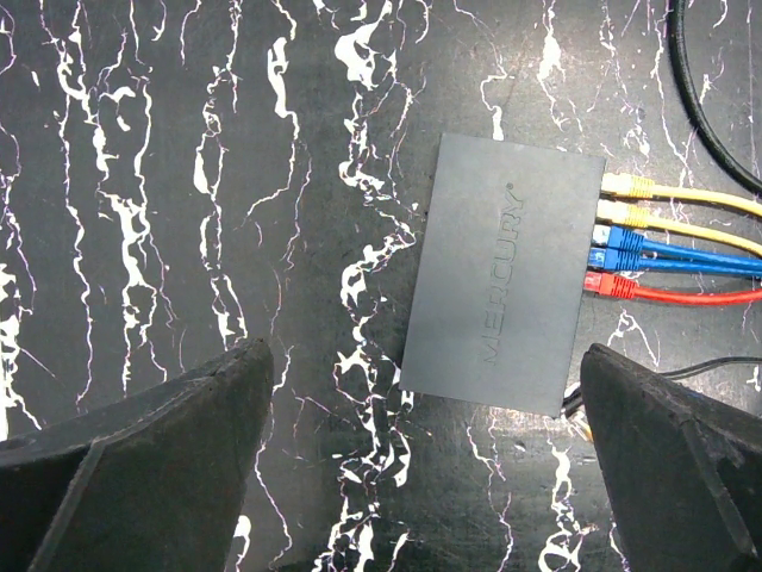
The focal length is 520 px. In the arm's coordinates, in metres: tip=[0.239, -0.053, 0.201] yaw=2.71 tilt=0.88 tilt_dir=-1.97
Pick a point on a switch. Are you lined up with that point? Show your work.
Switch: pixel (462, 298)
Spot straight below the gripper: (440, 321)
Gap right in the image: about 0.013 m
Gap up in the image: about 0.014 m
Image right, in the arm's axes = (cos(yaw), sin(yaw)) = (cos(2.71), sin(2.71)) = (-0.908, 0.418)
Image up, in the arm's axes = (-sin(yaw), cos(yaw)) = (-0.418, -0.908)
Move = gap right * image right + gap up * image up = 0.013 * (-0.908, 0.418) + 0.014 * (-0.418, -0.908) = (-0.018, -0.007) m
New position = tip + move = (0.239, -0.053) + (-0.018, -0.007) = (0.221, -0.060) m
Length of the move = sqrt((-0.018)^2 + (-0.007)^2) = 0.019 m
Lined up (within 0.02 m)? 0.019 < 0.02, so yes
